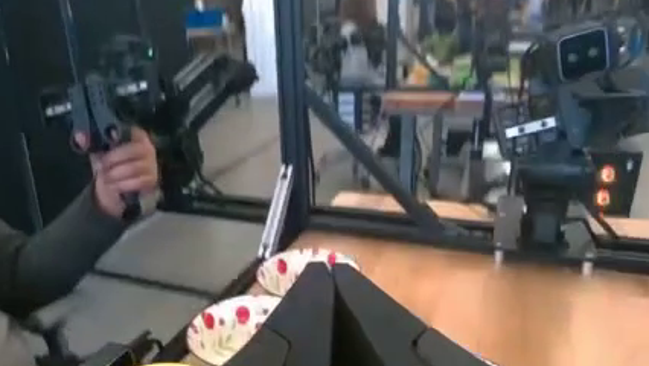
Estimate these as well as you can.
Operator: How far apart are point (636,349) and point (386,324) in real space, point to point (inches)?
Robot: 25.0 in
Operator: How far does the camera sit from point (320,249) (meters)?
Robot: 0.818 m
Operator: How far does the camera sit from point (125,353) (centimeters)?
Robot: 54.6 cm
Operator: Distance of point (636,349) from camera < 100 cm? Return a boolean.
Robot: true
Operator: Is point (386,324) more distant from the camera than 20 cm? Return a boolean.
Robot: false
